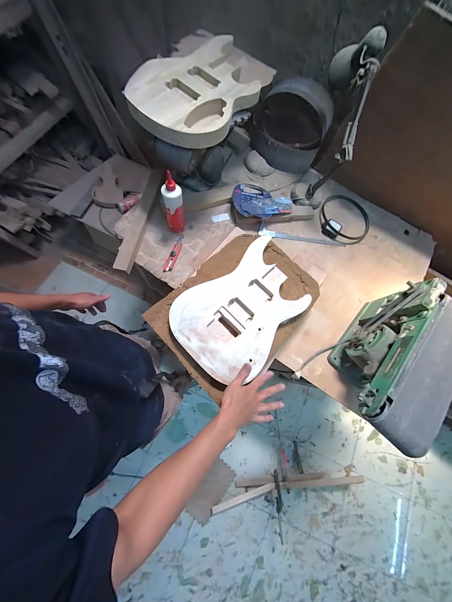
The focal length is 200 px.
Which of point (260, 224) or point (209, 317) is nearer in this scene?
point (209, 317)

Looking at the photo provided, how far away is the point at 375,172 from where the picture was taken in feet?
2.816

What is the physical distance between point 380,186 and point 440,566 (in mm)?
2064

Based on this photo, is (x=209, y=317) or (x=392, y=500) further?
(x=392, y=500)

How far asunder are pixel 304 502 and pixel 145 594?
0.934 meters

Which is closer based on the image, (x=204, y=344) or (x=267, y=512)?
(x=204, y=344)

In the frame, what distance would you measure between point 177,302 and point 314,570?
1.637 m

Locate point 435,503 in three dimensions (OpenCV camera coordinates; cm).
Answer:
(125.2, 120.9, 118.1)

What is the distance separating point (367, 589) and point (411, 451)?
1.439 m

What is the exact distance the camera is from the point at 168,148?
581 mm

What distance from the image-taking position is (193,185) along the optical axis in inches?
33.29

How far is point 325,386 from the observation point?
68.0 centimetres

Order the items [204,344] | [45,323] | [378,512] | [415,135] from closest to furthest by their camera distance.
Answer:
1. [45,323]
2. [204,344]
3. [415,135]
4. [378,512]

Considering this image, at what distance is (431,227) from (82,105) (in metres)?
1.899

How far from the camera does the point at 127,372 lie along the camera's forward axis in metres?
0.369

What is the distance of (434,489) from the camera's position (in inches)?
47.35

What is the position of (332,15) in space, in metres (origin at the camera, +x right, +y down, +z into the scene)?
(0.345, -0.931, 0.643)

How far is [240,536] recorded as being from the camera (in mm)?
1079

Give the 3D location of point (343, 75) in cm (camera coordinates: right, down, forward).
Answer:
(36.9, -71.4, 62.5)

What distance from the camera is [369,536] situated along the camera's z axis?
1.109 metres

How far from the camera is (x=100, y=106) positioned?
110.1cm

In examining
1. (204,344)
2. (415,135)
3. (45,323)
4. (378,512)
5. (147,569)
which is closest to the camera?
(45,323)

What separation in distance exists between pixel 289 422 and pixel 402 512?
2.593ft
